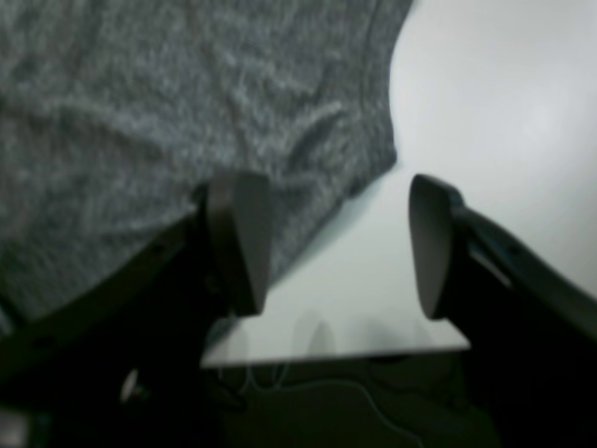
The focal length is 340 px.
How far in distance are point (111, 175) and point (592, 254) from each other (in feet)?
0.885

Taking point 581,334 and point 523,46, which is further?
point 523,46

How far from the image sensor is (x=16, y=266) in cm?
17.3

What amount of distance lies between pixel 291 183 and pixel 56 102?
12.5 centimetres

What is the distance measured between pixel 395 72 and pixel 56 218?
0.198 m

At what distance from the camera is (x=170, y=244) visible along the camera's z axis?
0.083 meters

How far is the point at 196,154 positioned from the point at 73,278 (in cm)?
8.2

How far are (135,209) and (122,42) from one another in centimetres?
9.4

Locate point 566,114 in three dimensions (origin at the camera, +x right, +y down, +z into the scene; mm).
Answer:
(174, -72, 202)

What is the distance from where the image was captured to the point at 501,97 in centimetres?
20.3

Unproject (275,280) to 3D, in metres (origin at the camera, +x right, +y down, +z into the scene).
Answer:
(-0.011, 0.029, 0.174)

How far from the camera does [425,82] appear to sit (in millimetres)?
203

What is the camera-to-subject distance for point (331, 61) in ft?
0.652

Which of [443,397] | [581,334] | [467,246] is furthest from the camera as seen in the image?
[443,397]

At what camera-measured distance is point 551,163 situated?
0.195 m

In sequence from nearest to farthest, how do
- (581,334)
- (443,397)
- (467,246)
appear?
(581,334) → (467,246) → (443,397)

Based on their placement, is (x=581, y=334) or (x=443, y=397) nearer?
(x=581, y=334)

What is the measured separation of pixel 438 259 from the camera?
8.7 cm

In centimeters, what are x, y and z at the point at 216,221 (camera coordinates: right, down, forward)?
(-1.9, 0.0, 8.4)

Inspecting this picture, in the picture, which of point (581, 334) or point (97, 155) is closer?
point (581, 334)

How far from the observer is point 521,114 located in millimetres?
201

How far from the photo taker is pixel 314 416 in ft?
0.525

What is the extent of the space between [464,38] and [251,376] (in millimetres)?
238
